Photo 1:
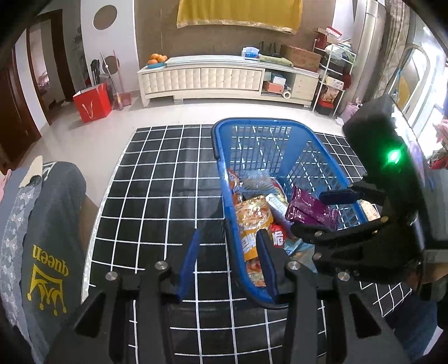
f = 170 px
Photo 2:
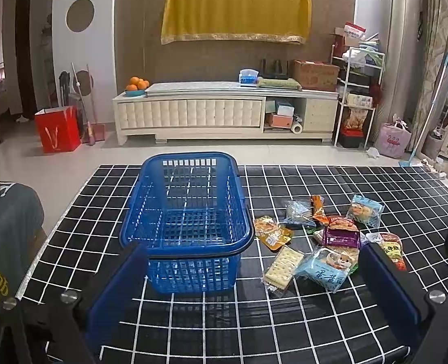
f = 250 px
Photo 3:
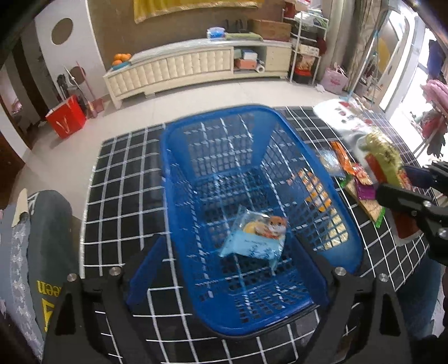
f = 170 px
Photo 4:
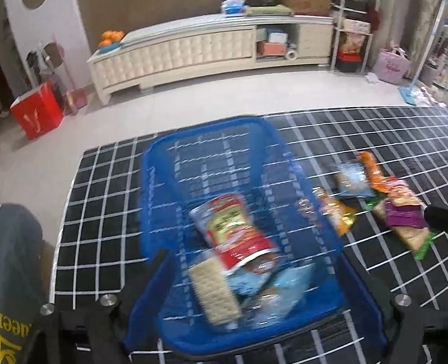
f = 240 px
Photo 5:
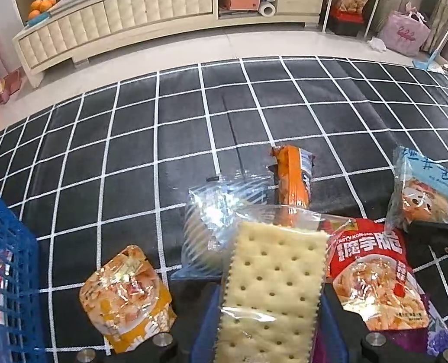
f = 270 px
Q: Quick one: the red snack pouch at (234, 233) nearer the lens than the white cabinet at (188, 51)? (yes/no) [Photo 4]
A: yes
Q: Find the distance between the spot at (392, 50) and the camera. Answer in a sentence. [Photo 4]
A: The range from the camera to the spot at (392, 50) is 1303 mm.
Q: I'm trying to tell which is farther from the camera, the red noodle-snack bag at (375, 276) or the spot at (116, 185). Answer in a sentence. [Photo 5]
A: When the red noodle-snack bag at (375, 276) and the spot at (116, 185) are compared by camera distance, the farther is the spot at (116, 185).
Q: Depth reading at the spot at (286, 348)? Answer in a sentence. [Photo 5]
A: The distance between the lens and the spot at (286, 348) is 91 mm.
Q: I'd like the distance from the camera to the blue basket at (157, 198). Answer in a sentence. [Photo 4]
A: Seen from the camera, the blue basket at (157, 198) lies at a depth of 287 mm.
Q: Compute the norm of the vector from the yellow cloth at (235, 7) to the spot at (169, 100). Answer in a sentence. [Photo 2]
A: A string stretched from the yellow cloth at (235, 7) to the spot at (169, 100) would measure 897 mm.
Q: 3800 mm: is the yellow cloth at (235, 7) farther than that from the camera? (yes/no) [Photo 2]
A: no
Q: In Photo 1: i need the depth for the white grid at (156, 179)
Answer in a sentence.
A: The white grid at (156, 179) has a depth from the camera of 346 mm.
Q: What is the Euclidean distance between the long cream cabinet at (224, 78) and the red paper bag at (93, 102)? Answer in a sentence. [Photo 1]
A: The distance of the long cream cabinet at (224, 78) from the red paper bag at (93, 102) is about 1312 mm.
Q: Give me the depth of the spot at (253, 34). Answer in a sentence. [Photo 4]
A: The distance from the camera to the spot at (253, 34) is 1360 mm.
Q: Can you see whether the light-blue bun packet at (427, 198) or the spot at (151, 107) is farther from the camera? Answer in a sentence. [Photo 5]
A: When the light-blue bun packet at (427, 198) and the spot at (151, 107) are compared by camera distance, the farther is the spot at (151, 107).
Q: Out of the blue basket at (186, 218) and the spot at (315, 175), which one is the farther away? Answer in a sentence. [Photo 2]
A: Comparing the spot at (315, 175) and the blue basket at (186, 218), the more distant object is the spot at (315, 175).
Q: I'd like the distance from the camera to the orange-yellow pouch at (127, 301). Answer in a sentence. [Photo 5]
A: Seen from the camera, the orange-yellow pouch at (127, 301) lies at a depth of 153 mm.
